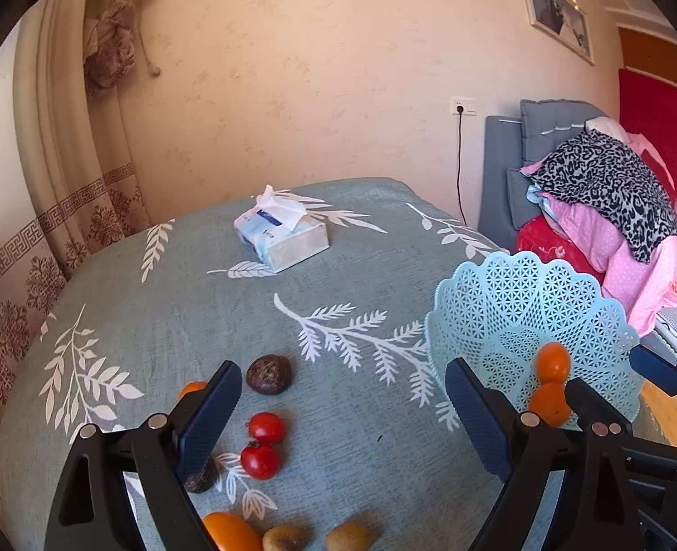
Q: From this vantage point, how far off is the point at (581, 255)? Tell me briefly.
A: Roughly 36.4 in from the viewpoint.
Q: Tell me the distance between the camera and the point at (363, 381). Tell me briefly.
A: Maybe 9.1 in.
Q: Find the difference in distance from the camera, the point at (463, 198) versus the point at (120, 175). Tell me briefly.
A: 26.0 in more distance.
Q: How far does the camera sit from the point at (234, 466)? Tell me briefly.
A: Depth: 6.7 in.
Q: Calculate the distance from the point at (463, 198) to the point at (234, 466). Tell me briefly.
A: Just about 63.8 in.
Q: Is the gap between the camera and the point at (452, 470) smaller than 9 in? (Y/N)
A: Y
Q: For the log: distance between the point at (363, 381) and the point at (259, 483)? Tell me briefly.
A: Close to 4.9 in.
